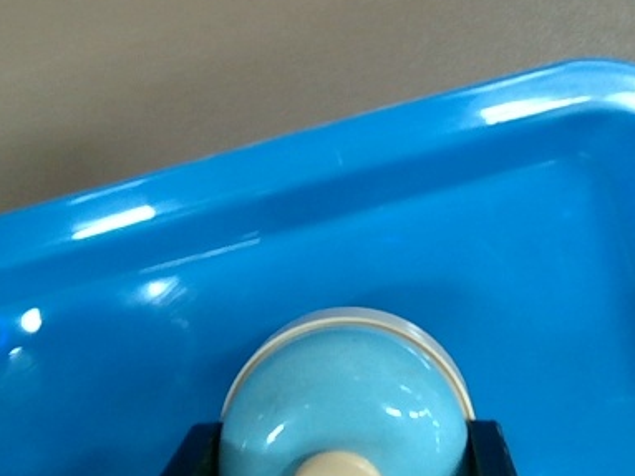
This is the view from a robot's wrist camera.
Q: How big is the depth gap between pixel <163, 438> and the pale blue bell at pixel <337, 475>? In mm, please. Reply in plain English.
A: Behind the pale blue bell at pixel <337, 475>, at a greater camera distance, sits pixel <163, 438>, by 87 mm.
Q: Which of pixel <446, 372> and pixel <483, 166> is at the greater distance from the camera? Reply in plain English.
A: Given pixel <446, 372> and pixel <483, 166>, the farther one from the lens is pixel <483, 166>.
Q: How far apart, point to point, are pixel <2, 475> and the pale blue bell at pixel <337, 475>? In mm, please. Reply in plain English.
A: The segment joining pixel <2, 475> and the pale blue bell at pixel <337, 475> has a length of 146 mm.
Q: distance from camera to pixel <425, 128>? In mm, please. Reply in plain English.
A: Looking through the camera, pixel <425, 128> is about 165 mm away.
